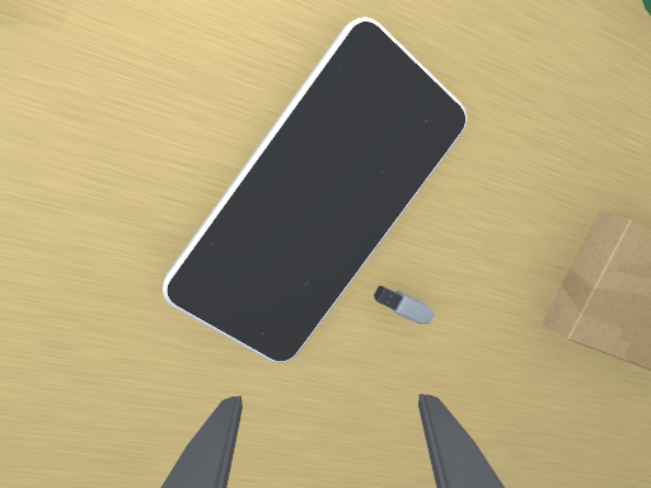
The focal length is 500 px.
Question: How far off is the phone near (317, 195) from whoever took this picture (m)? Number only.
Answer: 0.236

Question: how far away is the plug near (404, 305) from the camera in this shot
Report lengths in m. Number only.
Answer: 0.261

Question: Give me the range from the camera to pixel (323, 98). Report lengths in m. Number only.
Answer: 0.225

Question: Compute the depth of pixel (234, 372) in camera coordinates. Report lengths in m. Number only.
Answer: 0.257

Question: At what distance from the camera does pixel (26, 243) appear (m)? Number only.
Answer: 0.215

